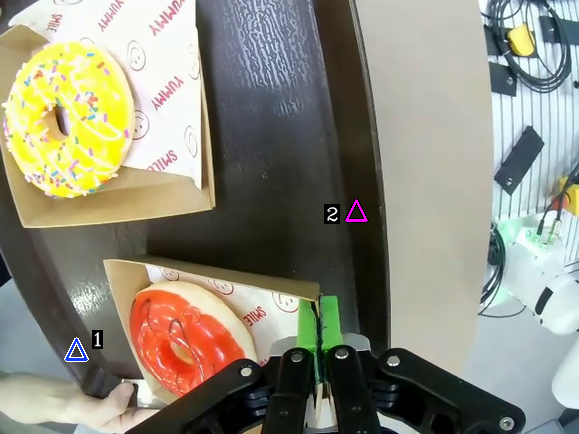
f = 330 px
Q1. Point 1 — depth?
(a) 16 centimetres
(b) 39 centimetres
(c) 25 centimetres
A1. (c)

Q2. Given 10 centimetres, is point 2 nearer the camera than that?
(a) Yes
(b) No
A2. (b)

